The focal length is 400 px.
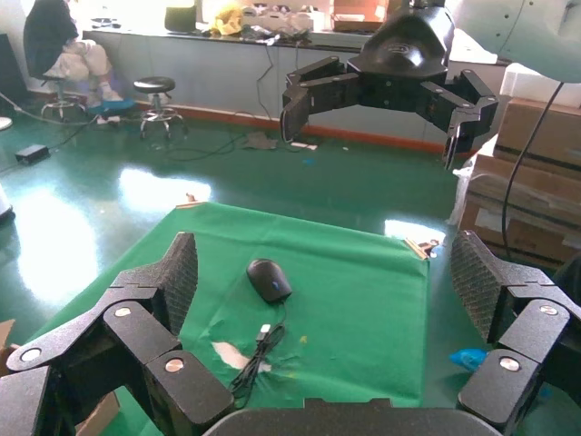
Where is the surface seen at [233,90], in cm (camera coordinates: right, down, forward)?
(-47.3, -106.6, 332.2)

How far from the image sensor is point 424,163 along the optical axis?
2928 millimetres

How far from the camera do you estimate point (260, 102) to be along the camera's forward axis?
10.834 feet

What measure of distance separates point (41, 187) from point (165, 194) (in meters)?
0.750

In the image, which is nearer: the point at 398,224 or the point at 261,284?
the point at 261,284

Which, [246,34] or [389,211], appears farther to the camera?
[246,34]

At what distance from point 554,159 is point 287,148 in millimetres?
1843

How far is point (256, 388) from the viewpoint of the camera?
553 mm

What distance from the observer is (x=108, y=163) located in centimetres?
271.4

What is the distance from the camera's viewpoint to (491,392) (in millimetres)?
76

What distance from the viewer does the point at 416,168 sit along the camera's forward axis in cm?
284.4

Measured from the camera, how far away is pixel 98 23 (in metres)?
3.392

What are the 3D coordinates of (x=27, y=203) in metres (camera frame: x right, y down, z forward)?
(-1.490, -0.085, 2.263)

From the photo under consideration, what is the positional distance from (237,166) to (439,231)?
1400mm

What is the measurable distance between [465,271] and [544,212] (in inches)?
74.60

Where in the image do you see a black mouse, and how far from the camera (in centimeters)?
(269,279), 69.7 centimeters

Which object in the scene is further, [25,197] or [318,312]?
[25,197]

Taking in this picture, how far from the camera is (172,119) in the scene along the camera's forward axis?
3.434 m
